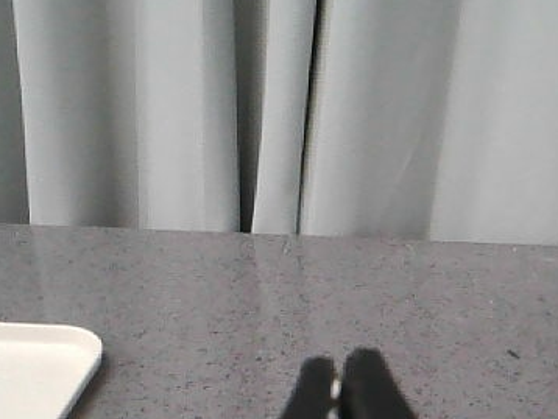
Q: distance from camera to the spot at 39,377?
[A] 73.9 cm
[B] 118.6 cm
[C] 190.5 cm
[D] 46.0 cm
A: D
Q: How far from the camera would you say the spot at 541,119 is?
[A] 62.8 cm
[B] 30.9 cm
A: A
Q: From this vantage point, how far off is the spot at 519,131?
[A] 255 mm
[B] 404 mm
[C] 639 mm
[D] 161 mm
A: C
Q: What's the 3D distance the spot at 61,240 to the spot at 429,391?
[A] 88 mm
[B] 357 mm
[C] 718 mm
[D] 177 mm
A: B
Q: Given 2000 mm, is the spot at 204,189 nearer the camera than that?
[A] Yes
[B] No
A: A
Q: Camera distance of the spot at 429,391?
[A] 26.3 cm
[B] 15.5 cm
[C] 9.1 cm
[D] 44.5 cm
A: D
